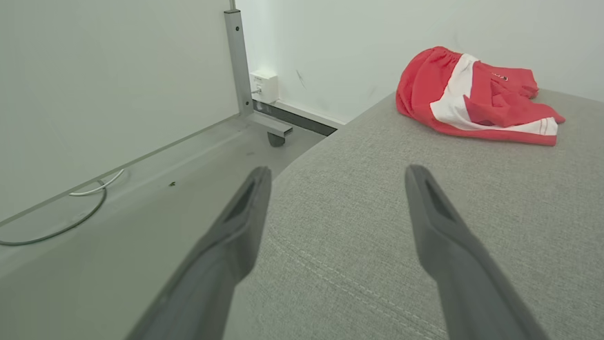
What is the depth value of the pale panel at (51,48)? approximately 655 millimetres
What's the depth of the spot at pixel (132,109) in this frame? approximately 807 millimetres
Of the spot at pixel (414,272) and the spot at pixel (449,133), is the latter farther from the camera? yep
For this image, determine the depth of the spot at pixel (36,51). approximately 642 millimetres
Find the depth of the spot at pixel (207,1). approximately 842 millimetres
